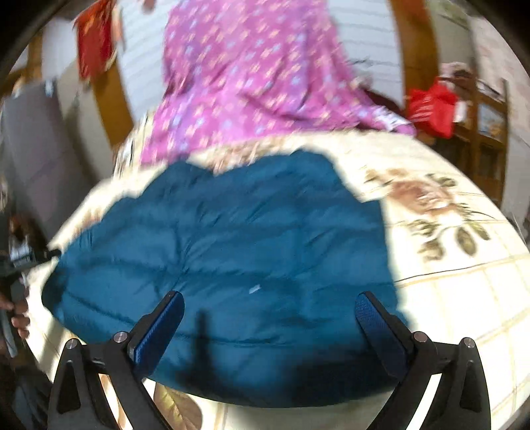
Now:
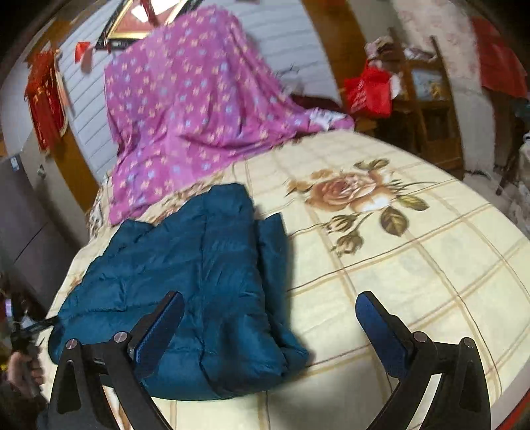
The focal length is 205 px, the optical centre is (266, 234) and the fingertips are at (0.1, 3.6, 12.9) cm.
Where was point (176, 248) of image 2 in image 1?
[265, 204]
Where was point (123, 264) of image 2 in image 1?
[183, 207]
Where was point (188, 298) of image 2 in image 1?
[289, 273]
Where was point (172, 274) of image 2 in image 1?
[266, 237]
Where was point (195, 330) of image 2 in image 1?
[302, 318]
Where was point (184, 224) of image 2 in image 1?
[264, 181]
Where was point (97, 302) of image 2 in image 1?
[134, 251]
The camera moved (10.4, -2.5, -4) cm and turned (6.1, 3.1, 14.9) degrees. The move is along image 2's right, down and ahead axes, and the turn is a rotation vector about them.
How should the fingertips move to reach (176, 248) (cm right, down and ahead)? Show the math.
Same point in image 1: (265, 204)
Lens distortion: too large to triangulate
Depth by eye ~ 25.8 cm
Right of the camera ~ -12.2 cm
Down from the camera ~ 1.8 cm
Offset = (right, down, depth) - fingertips = (-12.2, 1.8, 25.8) - (0.1, 3.6, 12.9) = (-12.3, -1.8, 12.9) cm
Between the fingers? no
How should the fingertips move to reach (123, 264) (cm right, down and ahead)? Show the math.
Same point in image 1: (183, 207)
Lens distortion: too large to triangulate
Depth by eye ~ 24.6 cm
Right of the camera ~ -21.1 cm
Down from the camera ~ 4.3 cm
Offset = (right, down, depth) - fingertips = (-21.1, 4.3, 24.6) - (0.1, 3.6, 12.9) = (-21.2, 0.7, 11.7) cm
Between the fingers? no
